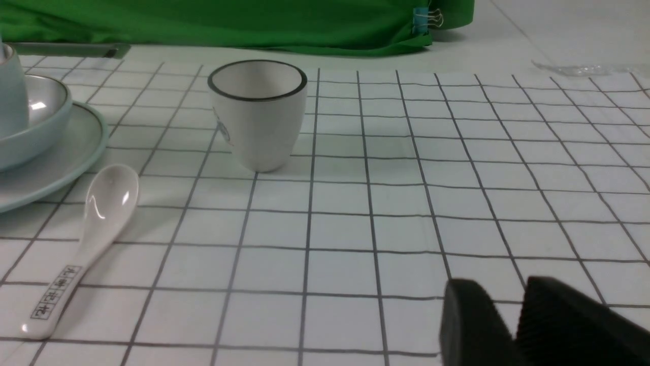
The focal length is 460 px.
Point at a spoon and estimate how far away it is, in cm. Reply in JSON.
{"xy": [111, 199], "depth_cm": 33.5}
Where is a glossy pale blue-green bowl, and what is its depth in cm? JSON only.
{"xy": [23, 145], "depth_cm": 33.8}
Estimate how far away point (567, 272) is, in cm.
31.3
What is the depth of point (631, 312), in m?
0.287
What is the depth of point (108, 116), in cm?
45.8
